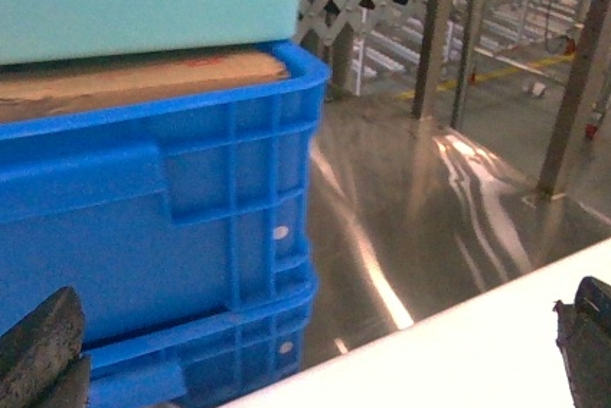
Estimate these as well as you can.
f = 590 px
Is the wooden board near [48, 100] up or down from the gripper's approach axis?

down

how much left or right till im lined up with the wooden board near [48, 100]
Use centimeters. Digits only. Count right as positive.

-13.9

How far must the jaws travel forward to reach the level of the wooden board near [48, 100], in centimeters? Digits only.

23.6

